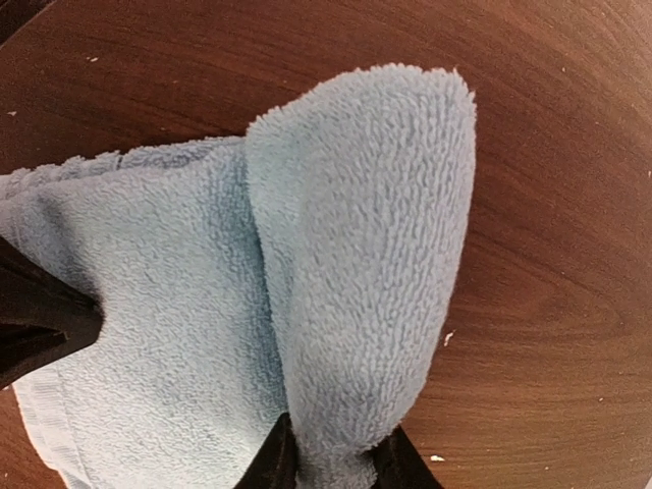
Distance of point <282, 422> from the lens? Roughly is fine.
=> 3 inches
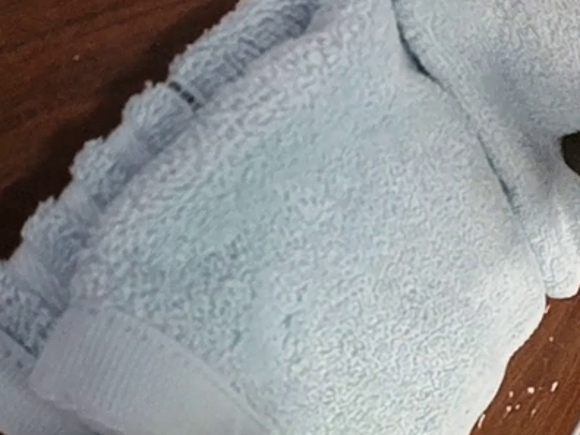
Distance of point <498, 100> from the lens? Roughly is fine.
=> 5 inches
